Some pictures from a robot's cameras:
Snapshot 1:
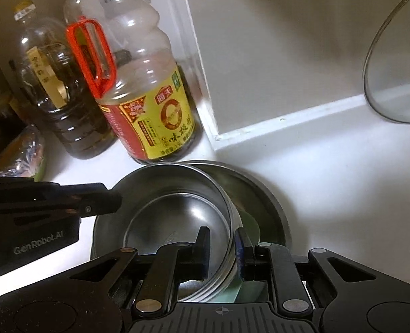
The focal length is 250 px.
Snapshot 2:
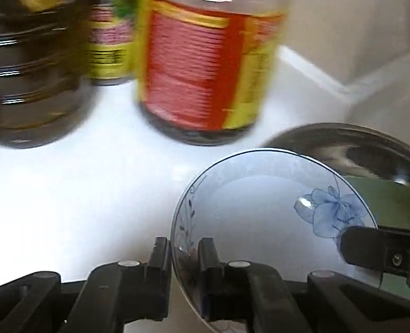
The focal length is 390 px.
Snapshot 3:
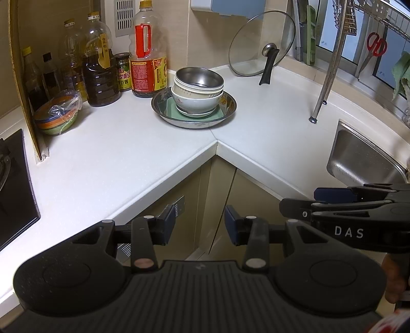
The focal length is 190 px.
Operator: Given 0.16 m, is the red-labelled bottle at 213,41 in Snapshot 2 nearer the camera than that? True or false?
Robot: False
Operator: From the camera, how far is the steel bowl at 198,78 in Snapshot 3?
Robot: 0.451 m
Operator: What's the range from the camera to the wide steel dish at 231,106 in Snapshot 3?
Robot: 0.470 m
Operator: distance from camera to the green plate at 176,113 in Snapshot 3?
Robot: 0.473 m
